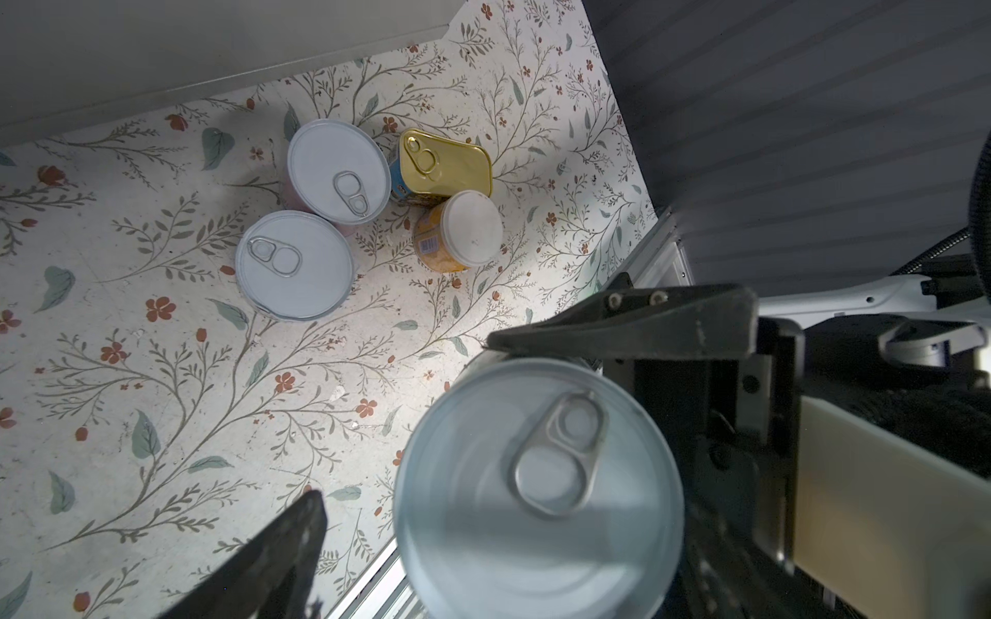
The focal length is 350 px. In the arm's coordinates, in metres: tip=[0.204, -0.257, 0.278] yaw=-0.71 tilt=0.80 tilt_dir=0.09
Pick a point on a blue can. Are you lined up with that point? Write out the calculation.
Blue can: pixel (536, 483)
Where the gripper would land if it went straight down: (493, 511)
Offset right in the image ≈ 0.009 m
Offset up in the image ≈ 0.006 m
Image right, in the arm's axes = (cos(yaw), sin(yaw)) = (cos(-0.71), sin(-0.71)) = (0.758, -0.652)
Image up, in the arm's axes = (-sin(yaw), cos(yaw)) = (0.652, 0.758)
Move = offset right · image right + offset up · image up = 0.009 · (0.758, -0.652) + 0.006 · (0.652, 0.758) = (0.011, -0.001) m
Goal = tip + move = (0.204, -0.257) + (0.011, -0.001) = (0.215, -0.258) m
Length of the move = √(0.011² + (-0.001)²) = 0.011 m
Lined up (within 0.02 m)? 0.011 < 0.02, so yes
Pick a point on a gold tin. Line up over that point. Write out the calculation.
Gold tin: pixel (445, 166)
Where the gripper would land if it went straight down: (493, 511)
Offset right in the image ≈ 0.098 m, after correcting for the viewing angle (in raw pixels, the point is left of the landing spot)
Offset up in the image ≈ 0.198 m
Image right, in the arm's axes = (cos(yaw), sin(yaw)) = (cos(-0.71), sin(-0.71)) = (0.758, -0.652)
Image up, in the arm's axes = (-sin(yaw), cos(yaw)) = (0.652, 0.758)
Move = offset right · image right + offset up · image up = 0.098 · (0.758, -0.652) + 0.198 · (0.652, 0.758) = (0.203, 0.086) m
Goal = tip + move = (0.204, -0.257) + (0.203, 0.086) = (0.407, -0.171) m
Length of the move = √(0.203² + 0.086²) = 0.220 m
Lined up before moving (within 0.02 m)? 0.220 ≥ 0.02, so no
